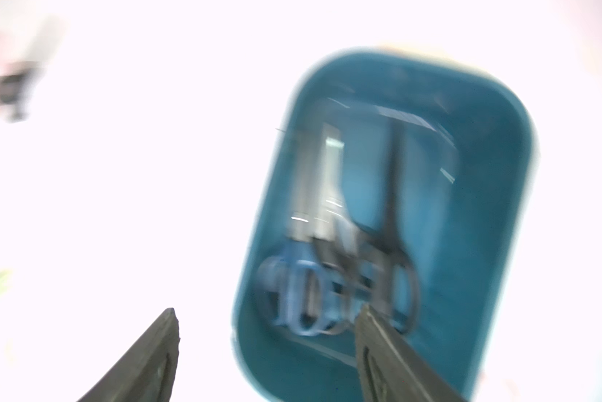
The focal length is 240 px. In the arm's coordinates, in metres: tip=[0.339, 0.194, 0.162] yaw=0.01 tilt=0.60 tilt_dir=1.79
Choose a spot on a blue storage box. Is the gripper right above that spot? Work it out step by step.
Blue storage box: pixel (468, 136)
Going straight down, the gripper lands at: (287, 256)
Gap right in the image ~ 0.152 m
Gap up in the image ~ 0.096 m
Image right, in the arm's axes = (cos(yaw), sin(yaw)) = (cos(0.01), sin(0.01)) = (1.000, 0.010)
Image up, in the arm's axes = (-sin(yaw), cos(yaw)) = (-0.010, 1.000)
Move = gap right * image right + gap up * image up = 0.152 * (1.000, 0.010) + 0.096 * (-0.010, 1.000) = (0.151, 0.098) m
Goal = tip + move = (0.339, 0.194) + (0.151, 0.098) = (0.490, 0.292) m
Length of the move = sqrt(0.151**2 + 0.098**2) = 0.180 m
Lined up (within 0.02 m)? 0.180 >= 0.02, so no
